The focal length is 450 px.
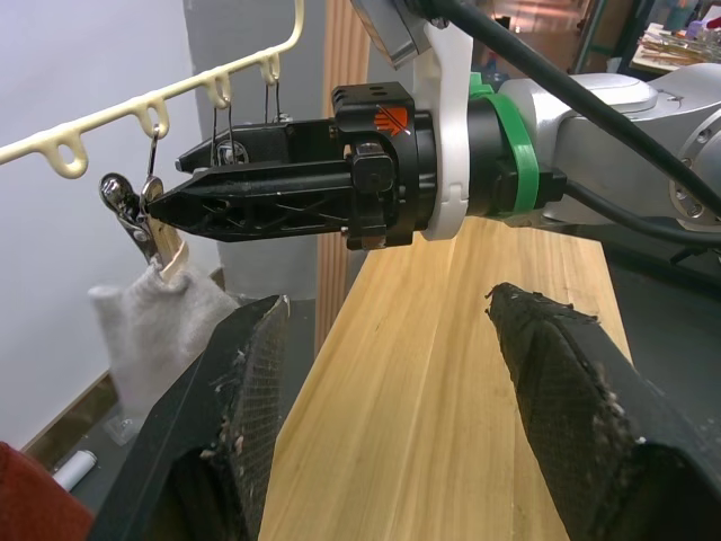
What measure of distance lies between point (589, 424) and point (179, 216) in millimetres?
138

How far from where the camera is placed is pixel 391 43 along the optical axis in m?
0.136

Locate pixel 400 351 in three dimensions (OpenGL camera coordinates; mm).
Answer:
(38, -78, -409)

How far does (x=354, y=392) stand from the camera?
366 mm

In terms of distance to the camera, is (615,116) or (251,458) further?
(615,116)

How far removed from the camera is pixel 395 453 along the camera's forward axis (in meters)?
0.327

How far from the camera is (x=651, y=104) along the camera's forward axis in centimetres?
17.7

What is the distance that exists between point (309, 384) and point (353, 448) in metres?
0.066

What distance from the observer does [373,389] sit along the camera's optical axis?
1.215ft

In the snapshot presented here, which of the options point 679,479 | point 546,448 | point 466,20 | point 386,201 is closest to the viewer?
point 679,479

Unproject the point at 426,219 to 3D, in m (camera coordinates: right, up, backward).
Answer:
(0.026, 0.018, -0.171)

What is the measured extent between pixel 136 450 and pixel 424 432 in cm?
31.2

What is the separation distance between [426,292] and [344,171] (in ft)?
1.130

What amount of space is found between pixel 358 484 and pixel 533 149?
0.828 ft

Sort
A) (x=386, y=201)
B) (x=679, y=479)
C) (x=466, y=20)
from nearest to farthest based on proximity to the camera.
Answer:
1. (x=679, y=479)
2. (x=466, y=20)
3. (x=386, y=201)

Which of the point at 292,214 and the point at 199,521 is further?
the point at 292,214

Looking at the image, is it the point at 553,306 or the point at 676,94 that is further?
the point at 676,94

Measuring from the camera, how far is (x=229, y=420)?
0.060 metres

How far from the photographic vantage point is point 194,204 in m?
0.149

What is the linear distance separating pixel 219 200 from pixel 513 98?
11.8 centimetres

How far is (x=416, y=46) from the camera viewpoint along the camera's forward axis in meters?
0.137

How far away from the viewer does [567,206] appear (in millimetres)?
183

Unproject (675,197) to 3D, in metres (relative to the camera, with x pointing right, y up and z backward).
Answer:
(0.127, 0.027, -0.175)
